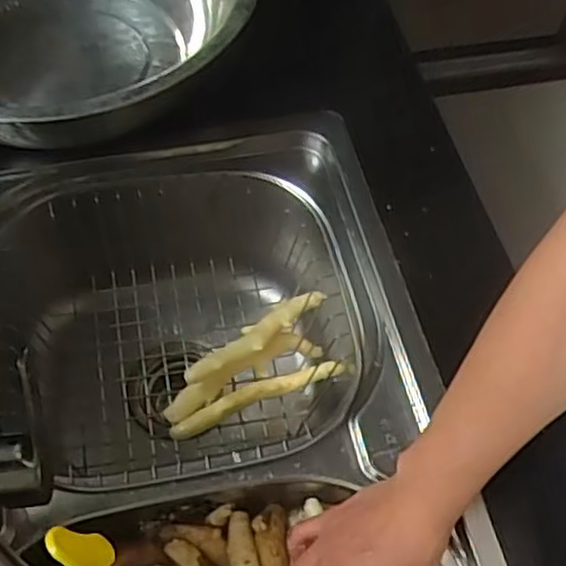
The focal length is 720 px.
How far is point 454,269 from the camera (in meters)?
0.607

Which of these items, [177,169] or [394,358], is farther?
[177,169]

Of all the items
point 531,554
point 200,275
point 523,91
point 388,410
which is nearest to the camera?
point 531,554

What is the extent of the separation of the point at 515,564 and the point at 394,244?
27.4 cm

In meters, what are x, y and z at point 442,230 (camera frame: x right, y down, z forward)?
(0.137, -0.044, 0.632)

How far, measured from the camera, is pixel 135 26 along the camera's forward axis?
2.570 ft

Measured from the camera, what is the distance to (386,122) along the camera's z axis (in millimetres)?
700

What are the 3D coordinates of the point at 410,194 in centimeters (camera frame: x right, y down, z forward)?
(11.3, -7.7, 65.3)

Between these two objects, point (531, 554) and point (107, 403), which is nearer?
point (531, 554)

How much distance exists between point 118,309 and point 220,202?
15.9 centimetres

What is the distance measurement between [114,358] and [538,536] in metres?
0.400

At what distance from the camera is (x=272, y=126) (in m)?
0.689

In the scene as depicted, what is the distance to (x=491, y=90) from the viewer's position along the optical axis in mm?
1879

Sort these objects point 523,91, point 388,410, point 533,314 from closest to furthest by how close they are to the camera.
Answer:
point 533,314 < point 388,410 < point 523,91

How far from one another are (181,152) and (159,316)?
0.569ft

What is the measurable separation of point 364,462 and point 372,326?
11.4cm

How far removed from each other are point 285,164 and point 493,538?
15.47 inches

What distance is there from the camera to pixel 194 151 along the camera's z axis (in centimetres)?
69.3

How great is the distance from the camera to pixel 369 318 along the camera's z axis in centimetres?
59.6

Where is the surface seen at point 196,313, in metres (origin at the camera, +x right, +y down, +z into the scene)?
(-0.093, 0.033, 0.768)

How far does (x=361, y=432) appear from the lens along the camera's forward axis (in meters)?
0.546

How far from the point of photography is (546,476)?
19.61 inches
